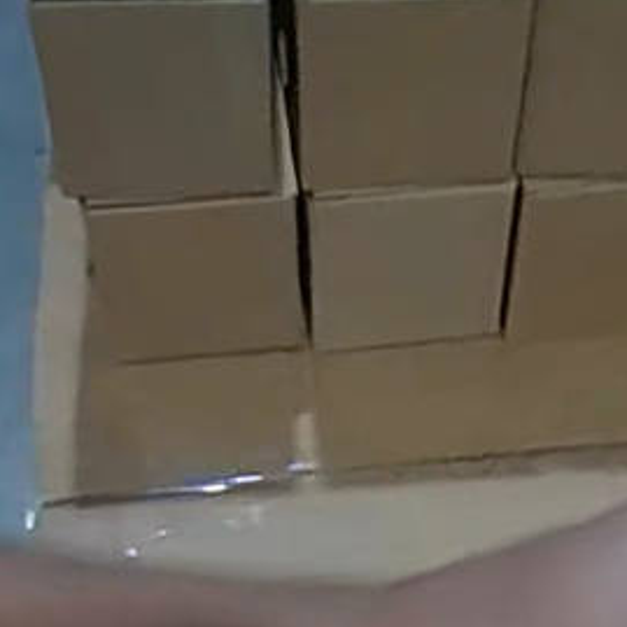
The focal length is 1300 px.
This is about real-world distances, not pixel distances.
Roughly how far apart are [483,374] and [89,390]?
19.3 cm

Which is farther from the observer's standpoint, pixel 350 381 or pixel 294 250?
pixel 350 381

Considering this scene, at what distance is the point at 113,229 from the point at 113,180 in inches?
1.13

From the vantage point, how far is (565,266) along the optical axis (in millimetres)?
600

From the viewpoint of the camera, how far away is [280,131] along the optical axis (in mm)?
520

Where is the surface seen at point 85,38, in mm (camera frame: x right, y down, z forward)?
(-85, -102, 486)

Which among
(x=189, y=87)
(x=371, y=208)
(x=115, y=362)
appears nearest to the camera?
(x=189, y=87)

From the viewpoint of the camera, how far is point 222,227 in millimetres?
561

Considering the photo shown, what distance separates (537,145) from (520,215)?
33mm

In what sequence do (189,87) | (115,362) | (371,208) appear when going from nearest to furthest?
(189,87) → (371,208) → (115,362)

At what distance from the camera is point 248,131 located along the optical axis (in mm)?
517

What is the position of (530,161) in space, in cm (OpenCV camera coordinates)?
(9.4, -6.5, 56.0)

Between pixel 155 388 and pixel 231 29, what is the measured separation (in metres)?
0.21

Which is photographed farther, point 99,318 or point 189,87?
point 99,318

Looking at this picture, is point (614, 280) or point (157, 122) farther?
point (614, 280)

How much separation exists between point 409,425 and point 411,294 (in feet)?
0.28

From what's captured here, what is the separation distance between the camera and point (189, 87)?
0.50m

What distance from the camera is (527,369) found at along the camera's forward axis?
639mm

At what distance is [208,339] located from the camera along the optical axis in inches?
24.02

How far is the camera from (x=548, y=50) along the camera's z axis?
20.37 inches

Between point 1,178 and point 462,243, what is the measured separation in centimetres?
140.1

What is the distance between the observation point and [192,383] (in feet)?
2.05

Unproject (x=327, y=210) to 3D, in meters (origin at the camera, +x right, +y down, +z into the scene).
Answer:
(0.006, -0.044, 0.556)
